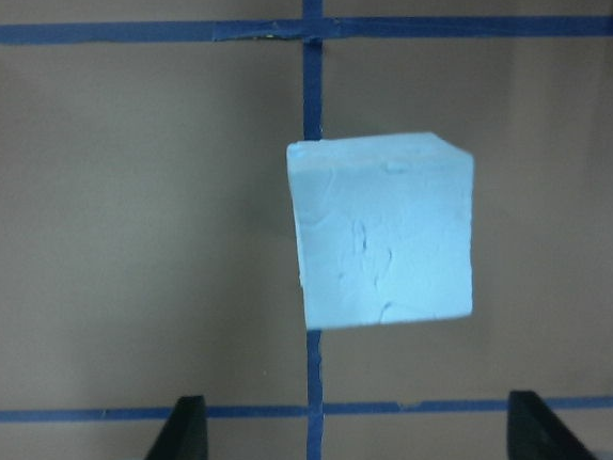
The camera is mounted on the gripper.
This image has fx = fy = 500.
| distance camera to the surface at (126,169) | 10.8 in. |
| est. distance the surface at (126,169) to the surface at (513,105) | 8.3 in. |
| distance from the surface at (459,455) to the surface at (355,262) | 9.5 in. |
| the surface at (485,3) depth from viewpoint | 9.6 in. |
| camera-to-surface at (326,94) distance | 10.2 in. |
